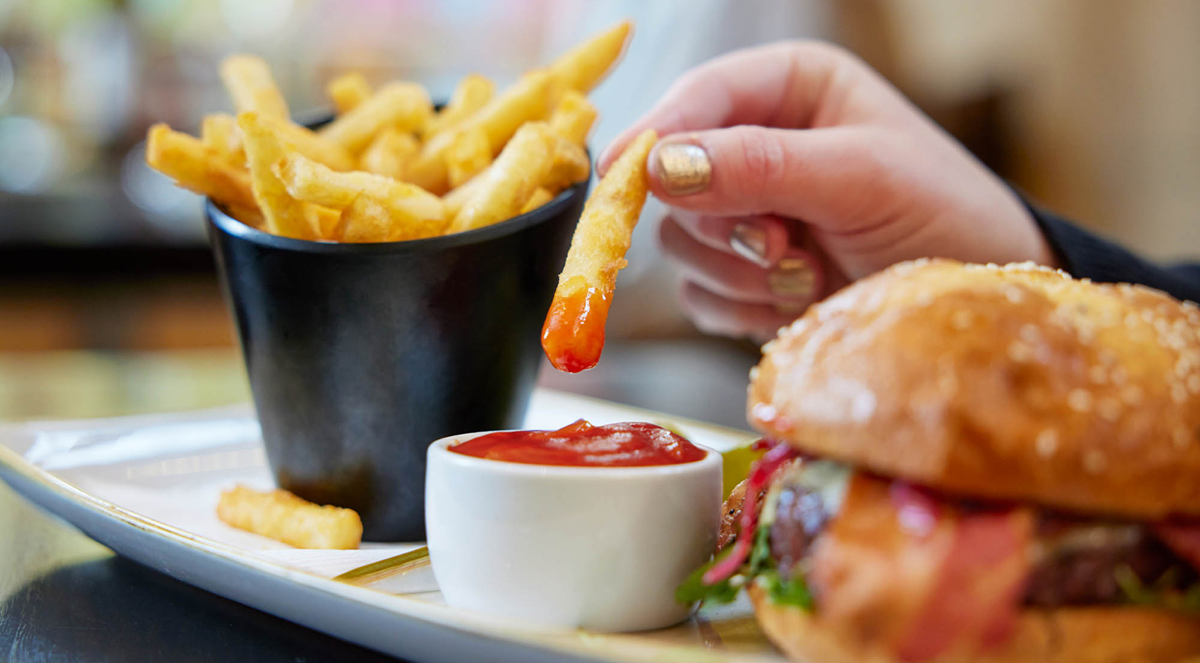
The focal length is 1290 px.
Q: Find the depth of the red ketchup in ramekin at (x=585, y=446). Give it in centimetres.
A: 27.7 centimetres.
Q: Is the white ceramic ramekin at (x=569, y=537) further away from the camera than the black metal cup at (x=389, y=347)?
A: No.
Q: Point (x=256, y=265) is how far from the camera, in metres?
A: 0.325 metres.
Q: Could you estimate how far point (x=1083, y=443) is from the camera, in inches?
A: 8.8 inches.
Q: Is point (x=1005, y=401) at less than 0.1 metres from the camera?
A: No.
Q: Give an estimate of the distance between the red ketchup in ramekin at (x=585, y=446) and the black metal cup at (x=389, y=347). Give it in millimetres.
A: 70 millimetres.
